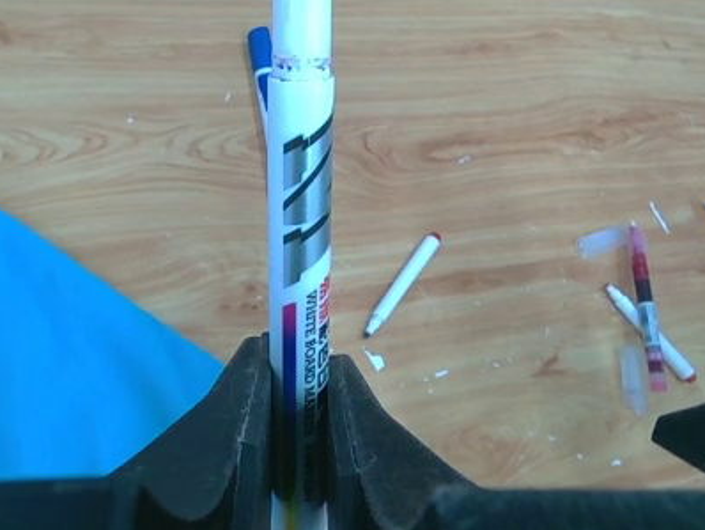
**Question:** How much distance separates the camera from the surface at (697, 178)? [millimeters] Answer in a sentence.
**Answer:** The depth of the surface at (697, 178) is 546 millimeters.

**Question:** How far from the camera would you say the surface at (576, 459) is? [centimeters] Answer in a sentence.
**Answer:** Along the camera's viewing axis, the surface at (576, 459) is 43.0 centimeters out.

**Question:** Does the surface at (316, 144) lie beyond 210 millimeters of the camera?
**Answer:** No.

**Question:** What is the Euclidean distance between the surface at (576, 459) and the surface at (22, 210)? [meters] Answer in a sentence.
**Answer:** The direct distance between the surface at (576, 459) and the surface at (22, 210) works out to 0.359 meters.

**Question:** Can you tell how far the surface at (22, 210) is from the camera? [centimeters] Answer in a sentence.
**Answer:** The distance between the lens and the surface at (22, 210) is 37.4 centimeters.

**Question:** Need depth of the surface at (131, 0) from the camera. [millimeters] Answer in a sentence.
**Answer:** The camera sees the surface at (131, 0) at a depth of 443 millimeters.

